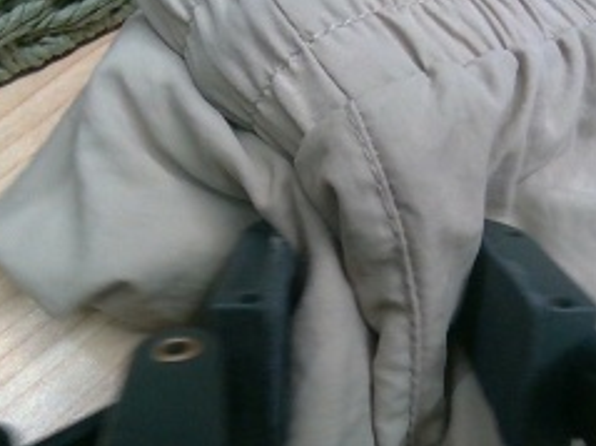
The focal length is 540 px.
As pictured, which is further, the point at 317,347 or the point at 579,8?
the point at 579,8

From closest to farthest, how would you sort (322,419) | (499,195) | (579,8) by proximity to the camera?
1. (322,419)
2. (499,195)
3. (579,8)

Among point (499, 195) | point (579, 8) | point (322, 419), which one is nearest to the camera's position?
point (322, 419)

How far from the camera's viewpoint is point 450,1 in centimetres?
9.8

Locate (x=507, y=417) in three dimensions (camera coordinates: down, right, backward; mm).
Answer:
(28, 30, -74)

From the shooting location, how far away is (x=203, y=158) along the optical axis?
0.296 feet

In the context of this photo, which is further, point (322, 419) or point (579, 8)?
point (579, 8)

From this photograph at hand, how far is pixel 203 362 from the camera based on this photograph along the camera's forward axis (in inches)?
2.59

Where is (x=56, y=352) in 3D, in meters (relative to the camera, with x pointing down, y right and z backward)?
(0.024, -0.045, -0.102)

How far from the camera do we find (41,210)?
0.09 metres

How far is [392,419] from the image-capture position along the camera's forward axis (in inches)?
3.12

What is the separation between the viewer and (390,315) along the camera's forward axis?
8.1cm

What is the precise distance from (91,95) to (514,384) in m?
0.08

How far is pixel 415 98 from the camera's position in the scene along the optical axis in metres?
0.08

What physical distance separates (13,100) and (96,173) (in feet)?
0.21

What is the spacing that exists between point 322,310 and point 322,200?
0.055ft

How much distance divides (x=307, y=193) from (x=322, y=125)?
1.1cm

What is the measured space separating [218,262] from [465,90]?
4.9 cm

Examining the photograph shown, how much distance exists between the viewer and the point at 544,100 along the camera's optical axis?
0.345 ft

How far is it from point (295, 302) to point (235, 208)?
0.02 m

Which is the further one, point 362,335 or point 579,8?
point 579,8

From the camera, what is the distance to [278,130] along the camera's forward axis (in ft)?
0.28

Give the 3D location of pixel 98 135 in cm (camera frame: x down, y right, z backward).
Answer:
(-1.4, -3.2, -9.0)
